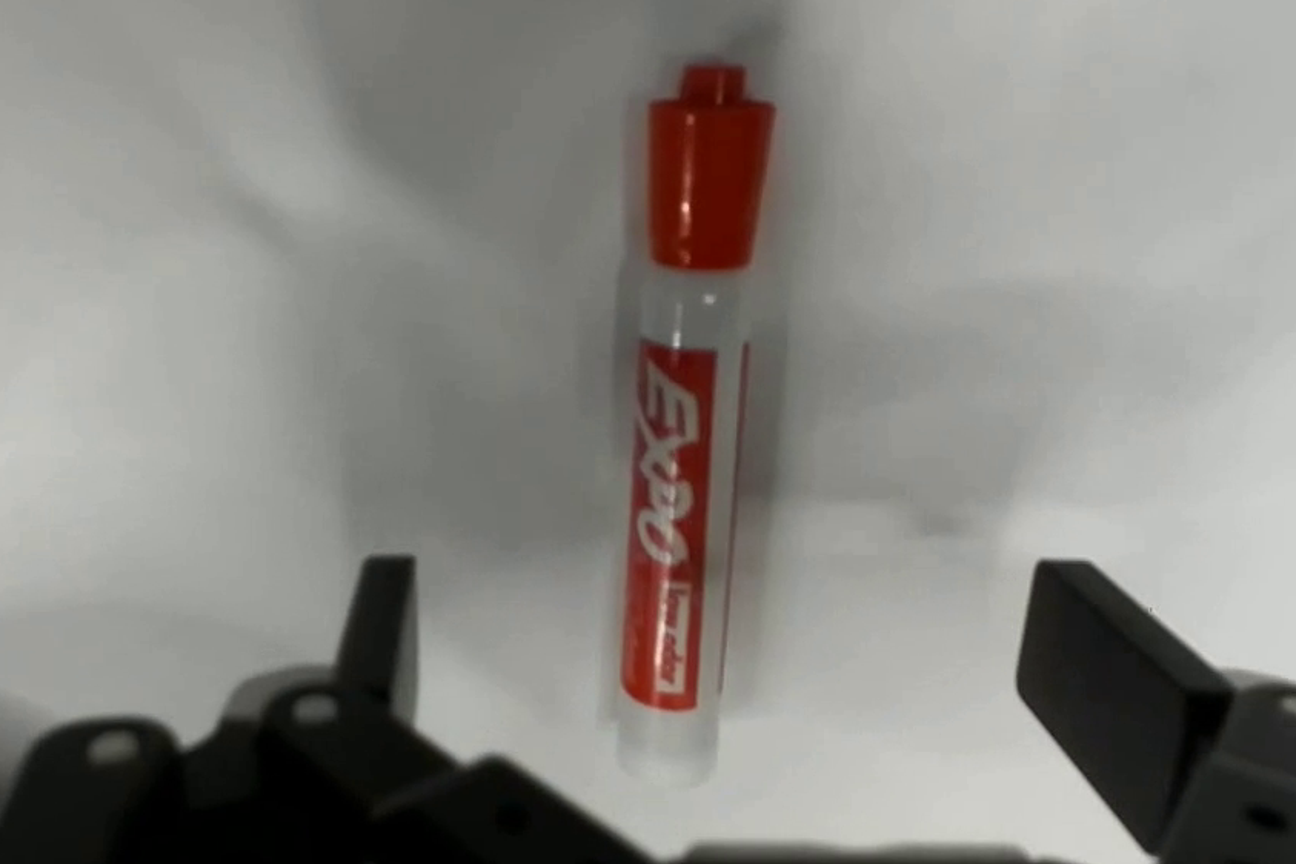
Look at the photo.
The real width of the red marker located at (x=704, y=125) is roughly 18 millimeters.
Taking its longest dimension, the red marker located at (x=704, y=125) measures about 122 millimeters.
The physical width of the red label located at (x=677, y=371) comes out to 13 millimeters.
